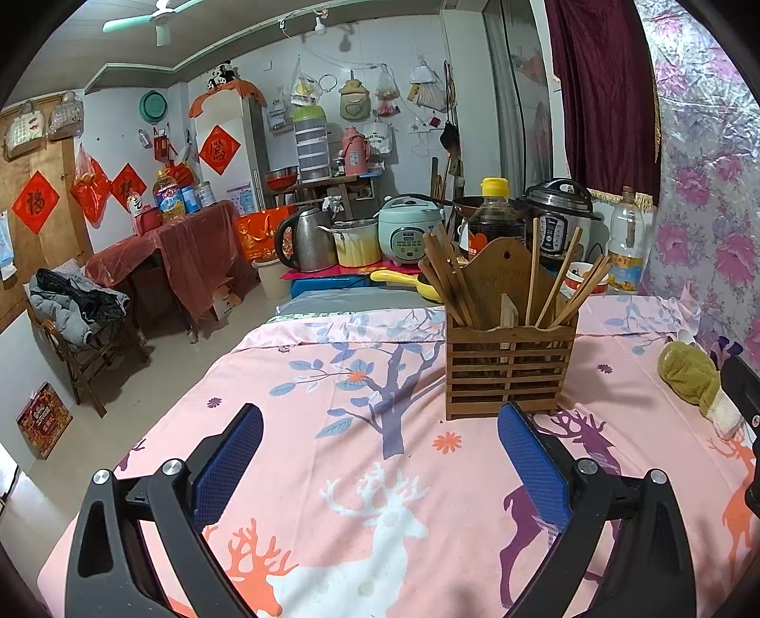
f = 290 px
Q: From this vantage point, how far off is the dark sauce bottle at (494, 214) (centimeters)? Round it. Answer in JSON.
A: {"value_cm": 31}
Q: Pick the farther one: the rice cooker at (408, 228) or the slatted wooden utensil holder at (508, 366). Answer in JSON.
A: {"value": "rice cooker"}
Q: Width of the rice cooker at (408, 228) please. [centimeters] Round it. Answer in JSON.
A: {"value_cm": 19}
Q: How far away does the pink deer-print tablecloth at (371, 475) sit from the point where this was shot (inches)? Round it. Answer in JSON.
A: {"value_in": 10}
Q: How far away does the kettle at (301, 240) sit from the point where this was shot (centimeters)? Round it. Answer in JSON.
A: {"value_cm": 96}
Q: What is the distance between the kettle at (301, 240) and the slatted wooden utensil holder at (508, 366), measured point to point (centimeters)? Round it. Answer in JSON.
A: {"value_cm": 85}
